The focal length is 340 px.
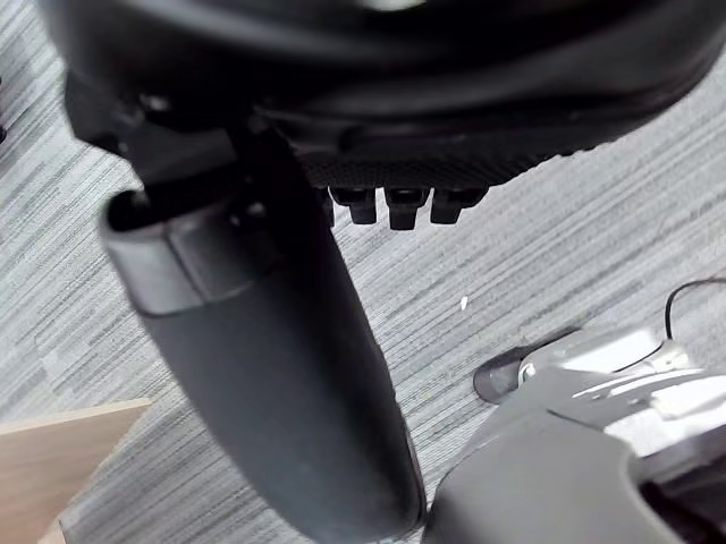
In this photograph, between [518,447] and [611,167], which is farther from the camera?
[611,167]

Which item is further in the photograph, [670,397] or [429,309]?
[429,309]

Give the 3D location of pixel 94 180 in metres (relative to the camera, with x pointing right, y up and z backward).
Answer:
(-0.684, 0.234, -0.838)

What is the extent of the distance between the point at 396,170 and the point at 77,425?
0.717 metres

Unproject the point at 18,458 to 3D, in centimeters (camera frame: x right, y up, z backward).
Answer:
(-51.4, -26.7, -47.8)

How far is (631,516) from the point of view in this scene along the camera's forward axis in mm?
64

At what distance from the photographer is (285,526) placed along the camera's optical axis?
0.613 metres

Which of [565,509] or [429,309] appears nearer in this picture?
[565,509]

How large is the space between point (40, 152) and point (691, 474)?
133.6 centimetres

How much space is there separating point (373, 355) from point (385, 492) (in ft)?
0.089

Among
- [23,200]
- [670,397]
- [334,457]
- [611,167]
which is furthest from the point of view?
[23,200]

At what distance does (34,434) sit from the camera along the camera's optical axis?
47.6cm

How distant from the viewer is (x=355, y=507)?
62 millimetres

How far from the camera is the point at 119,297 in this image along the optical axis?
76.7cm

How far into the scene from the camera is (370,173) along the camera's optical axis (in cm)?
7.0

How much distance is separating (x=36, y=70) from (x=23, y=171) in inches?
12.63

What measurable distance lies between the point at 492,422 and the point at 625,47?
12.1cm

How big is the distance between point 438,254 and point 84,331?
81.9 cm

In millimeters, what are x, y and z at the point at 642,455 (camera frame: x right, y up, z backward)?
(66, -44, -83)

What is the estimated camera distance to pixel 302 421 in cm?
5.2

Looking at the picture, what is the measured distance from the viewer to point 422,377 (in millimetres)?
575

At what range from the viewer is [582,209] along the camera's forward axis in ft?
1.714

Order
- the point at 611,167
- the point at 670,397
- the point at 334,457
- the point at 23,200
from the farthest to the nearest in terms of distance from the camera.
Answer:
the point at 23,200 → the point at 611,167 → the point at 670,397 → the point at 334,457
